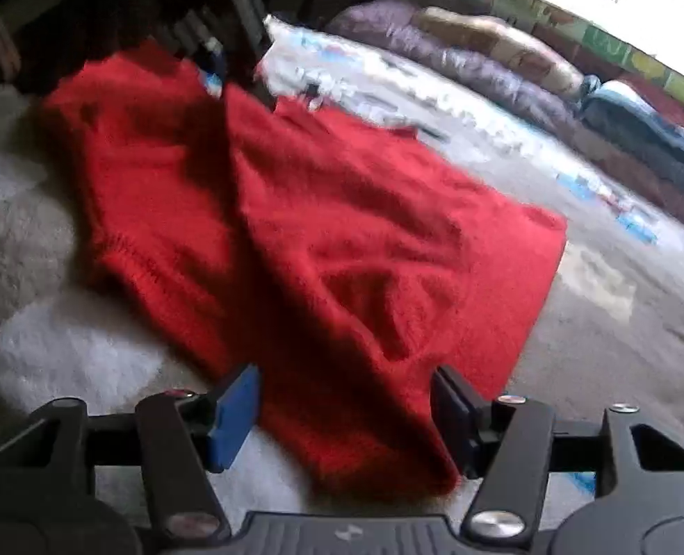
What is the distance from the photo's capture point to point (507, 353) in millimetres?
225

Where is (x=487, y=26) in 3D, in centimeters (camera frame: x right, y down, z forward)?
(44.9, -76.7, 141.4)

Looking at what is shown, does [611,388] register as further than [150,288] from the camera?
Yes

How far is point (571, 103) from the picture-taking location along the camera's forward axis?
128.0cm

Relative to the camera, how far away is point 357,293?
0.218 meters

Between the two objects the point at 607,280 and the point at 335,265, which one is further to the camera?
the point at 607,280

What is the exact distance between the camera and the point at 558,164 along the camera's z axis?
85.4 centimetres

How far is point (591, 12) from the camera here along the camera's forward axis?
1559 mm

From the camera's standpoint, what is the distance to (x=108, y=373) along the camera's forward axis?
15.2cm

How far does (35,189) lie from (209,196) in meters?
0.088

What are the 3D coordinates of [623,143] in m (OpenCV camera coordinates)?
(0.731, -0.341, 1.171)

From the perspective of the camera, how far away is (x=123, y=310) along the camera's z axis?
17.7cm

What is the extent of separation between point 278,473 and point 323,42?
105.4 cm

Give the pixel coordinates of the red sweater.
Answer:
[324, 229]

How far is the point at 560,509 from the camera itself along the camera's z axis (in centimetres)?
16.3

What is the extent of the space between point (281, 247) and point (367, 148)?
20.6 cm

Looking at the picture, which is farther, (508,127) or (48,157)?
(508,127)

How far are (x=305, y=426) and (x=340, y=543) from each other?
109 millimetres
